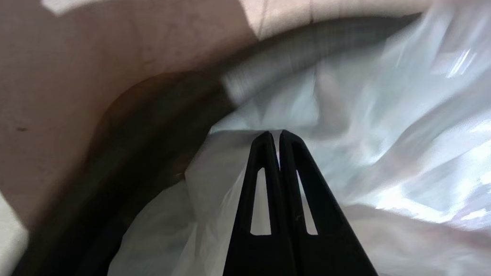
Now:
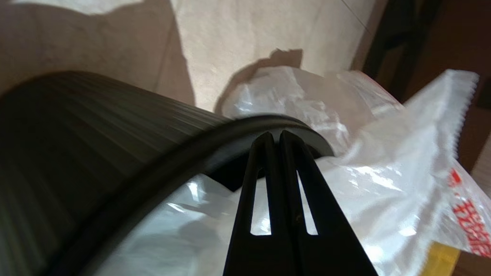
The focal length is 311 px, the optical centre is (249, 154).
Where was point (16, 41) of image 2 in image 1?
[117, 47]
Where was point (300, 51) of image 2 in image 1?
[418, 13]
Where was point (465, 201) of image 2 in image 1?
out of view
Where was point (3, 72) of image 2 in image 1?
[109, 79]
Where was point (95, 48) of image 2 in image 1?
[188, 44]
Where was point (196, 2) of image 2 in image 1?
out of view
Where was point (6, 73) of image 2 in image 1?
[112, 80]
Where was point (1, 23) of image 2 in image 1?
[104, 32]
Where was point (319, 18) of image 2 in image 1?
out of view
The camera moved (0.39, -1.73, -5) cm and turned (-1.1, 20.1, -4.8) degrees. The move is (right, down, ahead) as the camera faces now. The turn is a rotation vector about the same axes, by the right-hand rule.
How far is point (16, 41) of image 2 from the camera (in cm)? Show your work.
Same point in image 1: (117, 47)
Lens distortion: small
Without the rotation = (117, 47) rotated by (1.1, -20.1, 4.8) degrees = (-30, -7)
Parallax in y = -7 - 41 = -48 px
Pixels from centre = -7 - 154 = -161 px
Depth = (focal length · move down - pixels from centre · move ahead) / parallax = (311 · (-1.73) - (-161) · (-5)) / (-48) = (-538.03 - 805) / (-48) = -1343.03 / (-48) = 28.0 cm
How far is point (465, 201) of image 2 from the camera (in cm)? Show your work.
Same point in image 1: out of view, so can't triangulate
Depth by eye ≈ 38.9 cm
